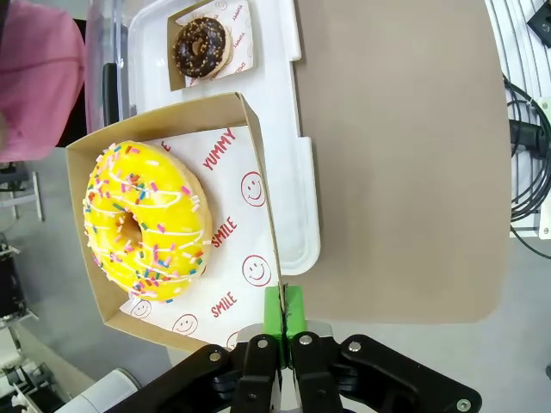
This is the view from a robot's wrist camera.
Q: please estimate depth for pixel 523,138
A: roughly 366 mm
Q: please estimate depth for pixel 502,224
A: roughly 316 mm
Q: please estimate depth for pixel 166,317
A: roughly 215 mm
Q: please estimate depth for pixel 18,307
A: roughly 3405 mm
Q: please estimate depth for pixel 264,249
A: roughly 174 mm
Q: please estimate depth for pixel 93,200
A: roughly 165 mm
